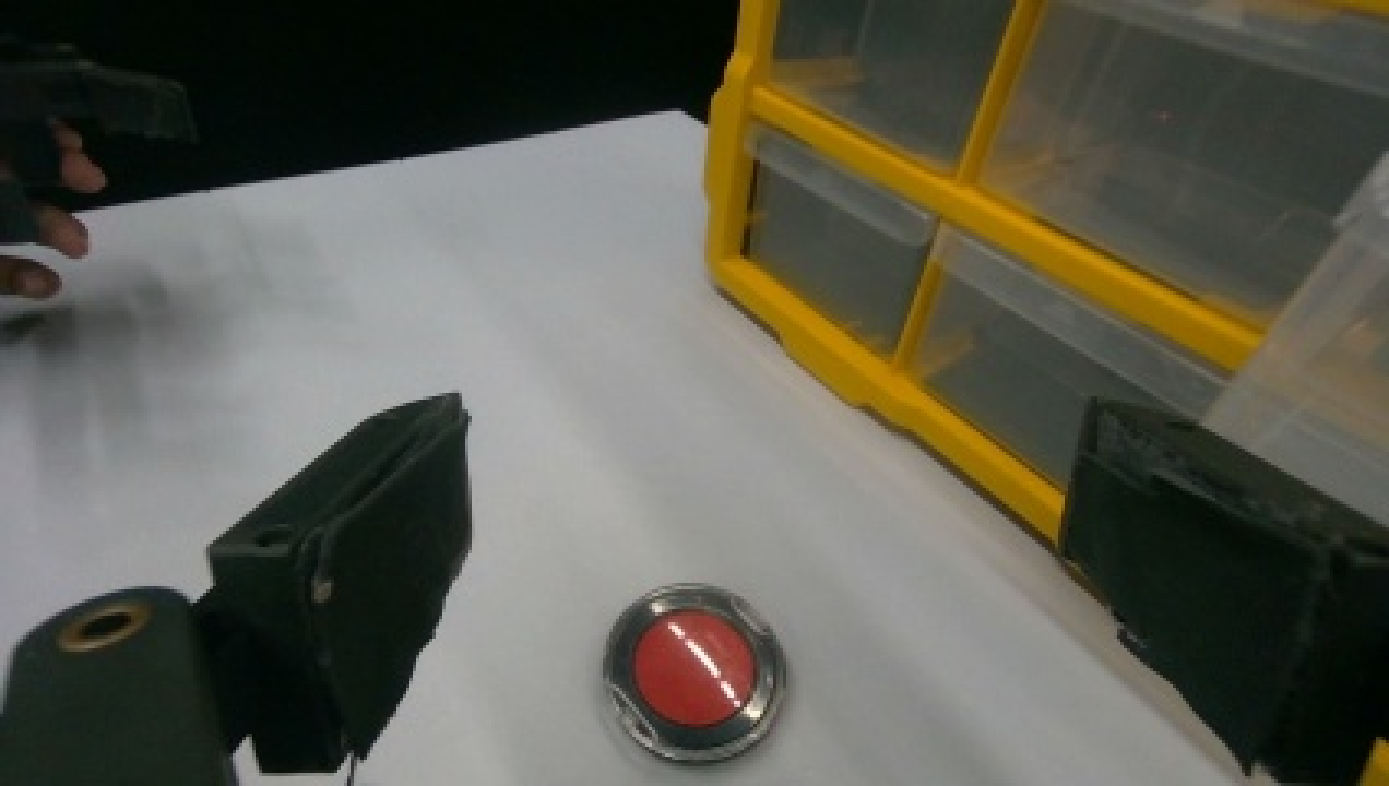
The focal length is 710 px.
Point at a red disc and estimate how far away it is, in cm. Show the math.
Position in the image: (692, 663)
Opposite edges: (651, 626), (736, 712)
Size in pixels = sqrt((736 - 651)**2 + (712 - 626)**2) = 121 px
True size ~ 4.0 cm
Distance from the camera = focal length * true size / size in pixels = 710 * 4.0 / 121 = 23.5 cm
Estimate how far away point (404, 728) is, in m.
0.22
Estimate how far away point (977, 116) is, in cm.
25.9
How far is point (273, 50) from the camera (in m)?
0.47
